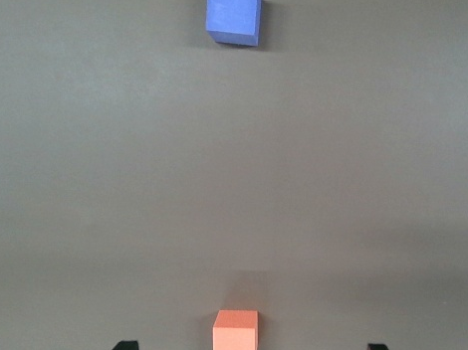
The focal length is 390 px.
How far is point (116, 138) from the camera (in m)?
0.543
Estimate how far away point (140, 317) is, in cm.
59.7
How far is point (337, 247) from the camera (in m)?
0.575
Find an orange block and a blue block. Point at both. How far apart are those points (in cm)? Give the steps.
Orange block: pixel (236, 325), depth: about 55.0 cm
Blue block: pixel (234, 1), depth: about 45.8 cm
Offset in the image plane: about 41.5 cm
Depth offset = 55.0 - 45.8 = 9.2 cm
Distance = sqrt(offset in the image plane^2 + depth offset^2) = sqrt(41.5^2 + 9.2^2) = 42.5 cm
